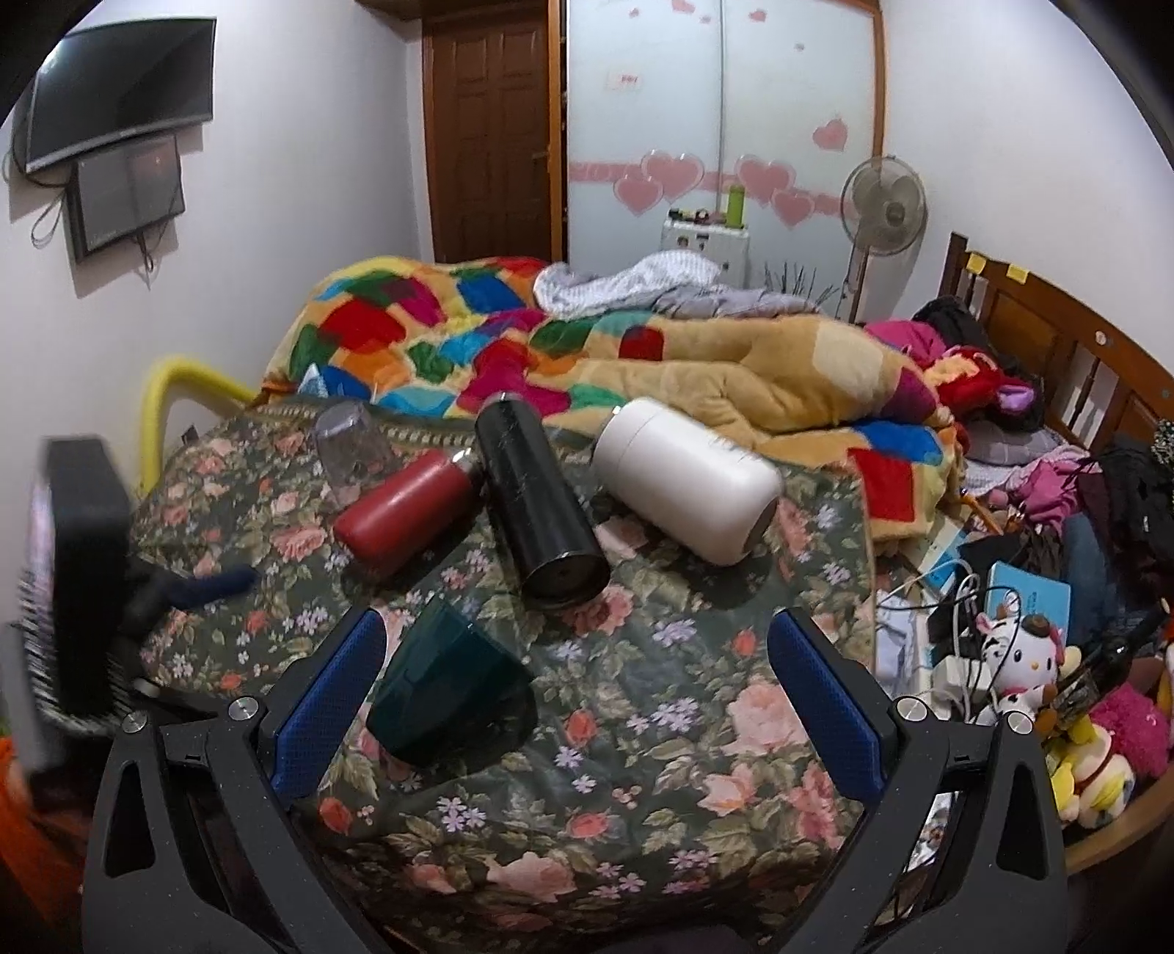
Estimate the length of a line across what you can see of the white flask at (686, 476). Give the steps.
Physical size ~ 7.9 cm
Opposite edges: (655, 524), (715, 433)
Apparent size = sqrt((715 - 655)**2 + (524 - 433)**2) = 109 px
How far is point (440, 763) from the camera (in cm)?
22.2
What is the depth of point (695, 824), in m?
0.193
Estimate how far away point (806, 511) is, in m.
0.413
